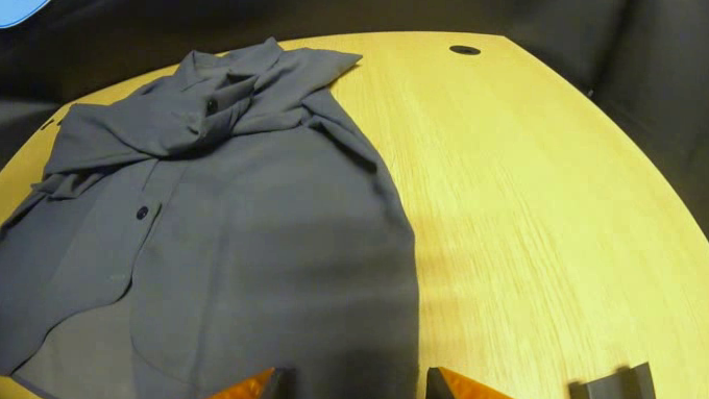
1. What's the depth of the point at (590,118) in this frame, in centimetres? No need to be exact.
It's about 34 centimetres away.
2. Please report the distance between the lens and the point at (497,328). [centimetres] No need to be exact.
I'd estimate 17 centimetres.
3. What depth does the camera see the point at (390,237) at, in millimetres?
The depth is 230 millimetres.
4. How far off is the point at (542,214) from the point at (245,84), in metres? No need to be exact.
Around 0.33 metres.
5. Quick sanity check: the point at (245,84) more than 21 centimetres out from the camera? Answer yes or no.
yes
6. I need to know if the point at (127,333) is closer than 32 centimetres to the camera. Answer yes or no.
yes
